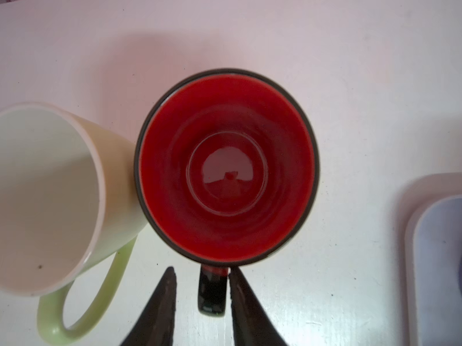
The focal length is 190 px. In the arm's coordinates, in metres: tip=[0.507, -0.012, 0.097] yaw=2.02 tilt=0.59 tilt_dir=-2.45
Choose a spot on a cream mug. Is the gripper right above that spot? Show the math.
Cream mug: at (13, 173)
Where the gripper would land: (202, 278)
Gap right in the picture ≈ -0.110 m
Gap up in the picture ≈ 0.051 m
Picture right, in the arm's axes = (cos(yaw), sin(yaw)) = (cos(2.02), sin(2.02)) = (-0.434, 0.901)
Picture up, in the arm's axes = (-sin(yaw), cos(yaw)) = (-0.901, -0.434)
Move = gap right × picture right + gap up × picture up = -0.110 × (-0.434, 0.901) + 0.051 × (-0.901, -0.434) = (0.002, -0.121) m
Goal = tip + move = (0.507, -0.012) + (0.002, -0.121) = (0.509, -0.133) m
Distance to move = √(0.002² + (-0.121)²) = 0.121 m
Lined up (within 0.02 m)? 0.121 ≥ 0.02, so no
